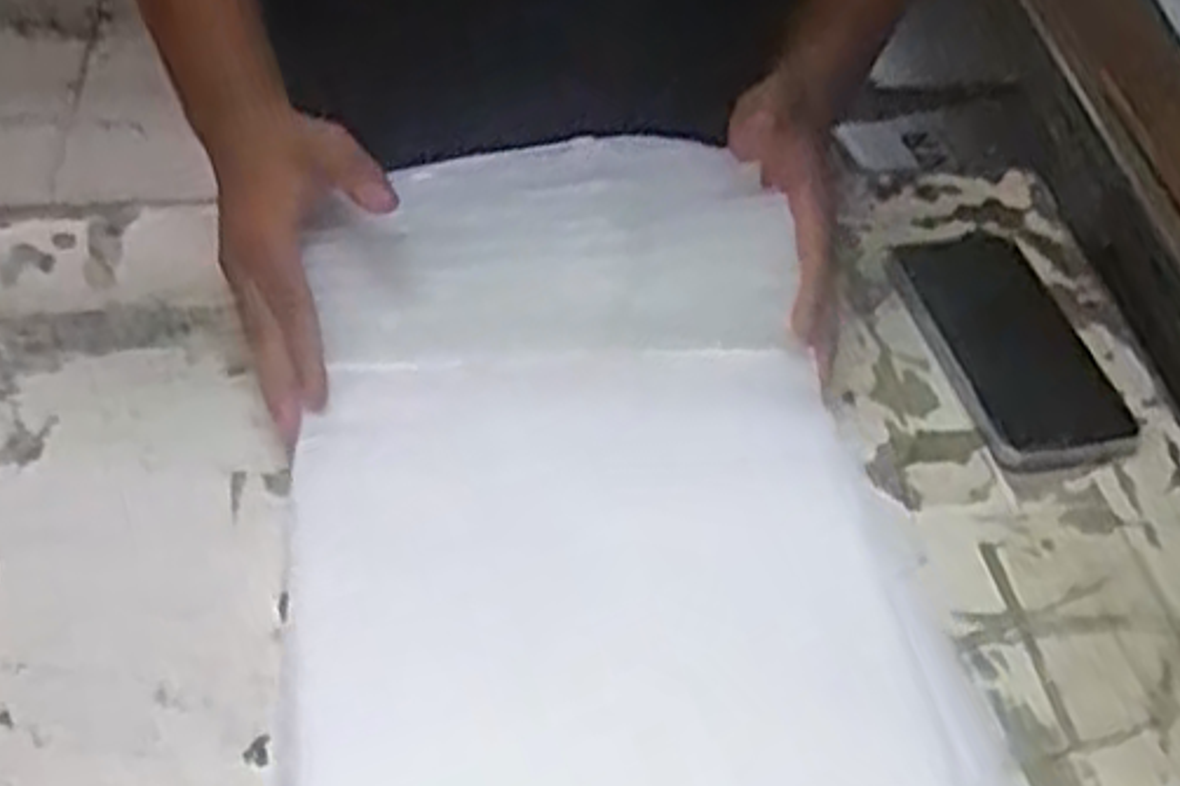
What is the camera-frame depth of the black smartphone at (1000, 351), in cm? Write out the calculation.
Edge pixels: (945, 240), (1080, 465)
Physical size across the view ~ 14.1 cm
Apparent size = sqrt((1080 - 945)**2 + (465 - 240)**2) = 262 px
Focal length ~ 1450 px
Depth = focal length * physical size / apparent size = 1450 * 14.1 / 262 = 78.0 cm
